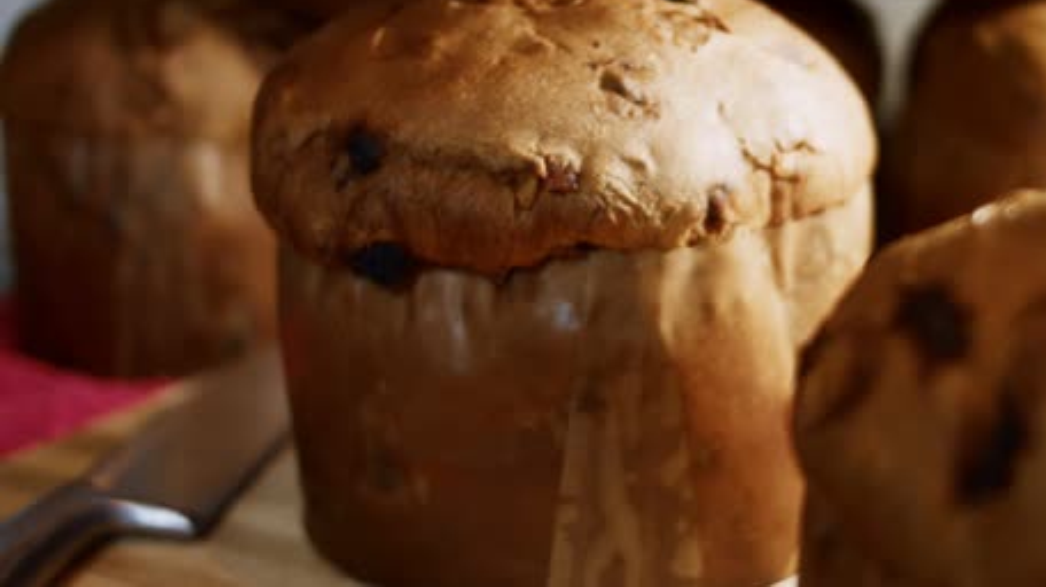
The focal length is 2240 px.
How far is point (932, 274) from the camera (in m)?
0.57
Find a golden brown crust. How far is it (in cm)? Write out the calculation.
Position in the image: (553, 122)
Edge pixels: (255, 141), (861, 104)
Apparent span = √((861 - 255)² + (141 - 104)²) = 607 px
True span ≈ 18.3 cm
Depth = focal length · true span / apparent span = 2240 · 18.3 / 607 = 67.5 cm
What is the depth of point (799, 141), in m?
0.69
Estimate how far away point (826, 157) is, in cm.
69.4
